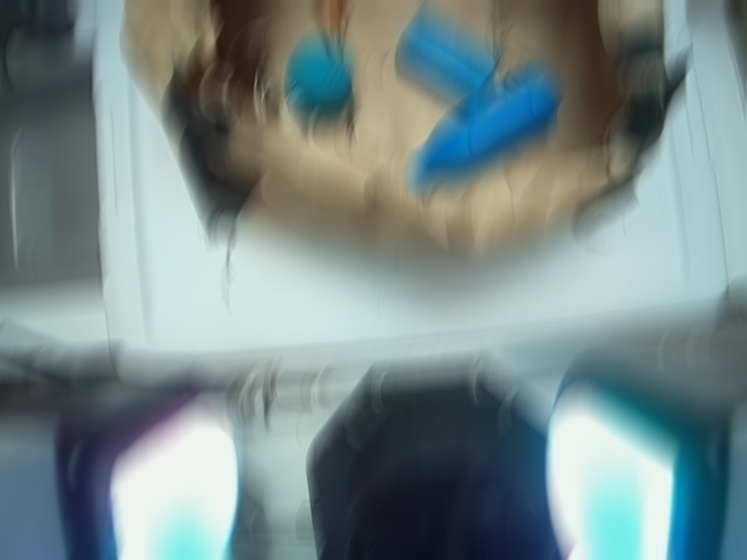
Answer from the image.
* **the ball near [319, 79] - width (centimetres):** 4.1
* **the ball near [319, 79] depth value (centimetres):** 25.5
